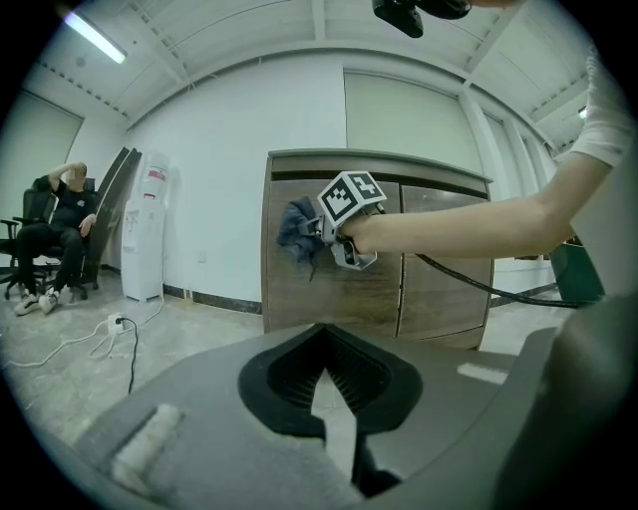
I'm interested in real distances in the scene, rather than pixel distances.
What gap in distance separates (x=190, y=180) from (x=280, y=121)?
0.89m

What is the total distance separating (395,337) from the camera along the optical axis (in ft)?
1.22

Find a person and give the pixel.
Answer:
(59, 214)

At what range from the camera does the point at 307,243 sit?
33.5 centimetres

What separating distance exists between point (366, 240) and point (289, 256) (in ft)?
0.70

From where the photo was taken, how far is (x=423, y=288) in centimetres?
36.5

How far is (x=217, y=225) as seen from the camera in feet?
3.10

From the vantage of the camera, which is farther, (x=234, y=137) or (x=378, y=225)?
(x=234, y=137)

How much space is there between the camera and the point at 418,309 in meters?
0.36

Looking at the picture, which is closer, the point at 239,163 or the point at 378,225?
the point at 378,225

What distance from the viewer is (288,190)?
1.253 feet

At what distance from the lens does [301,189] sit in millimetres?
381

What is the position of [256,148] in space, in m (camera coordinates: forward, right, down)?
(0.928, -0.471, -0.762)

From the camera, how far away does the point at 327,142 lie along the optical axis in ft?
2.99

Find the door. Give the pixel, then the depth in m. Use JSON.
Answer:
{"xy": [298, 294], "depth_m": 0.383}

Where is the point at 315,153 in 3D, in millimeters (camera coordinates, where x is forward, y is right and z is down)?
(376, -14, -275)

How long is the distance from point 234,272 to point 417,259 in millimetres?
1036

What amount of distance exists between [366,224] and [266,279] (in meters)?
0.29

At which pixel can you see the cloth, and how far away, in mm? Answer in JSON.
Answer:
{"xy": [296, 228], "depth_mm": 341}

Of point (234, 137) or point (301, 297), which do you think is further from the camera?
point (234, 137)
